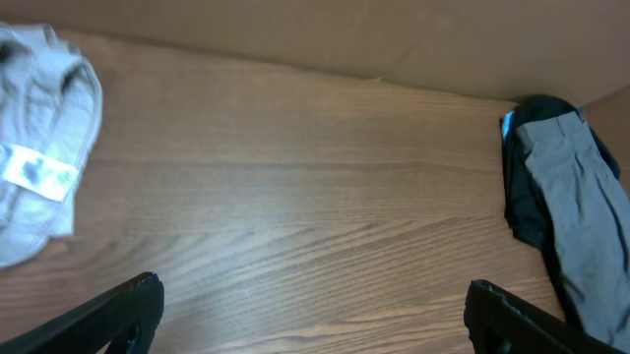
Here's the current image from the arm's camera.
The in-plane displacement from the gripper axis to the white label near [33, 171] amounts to 10 in left and 2 in down.
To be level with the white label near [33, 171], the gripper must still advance 8 in.
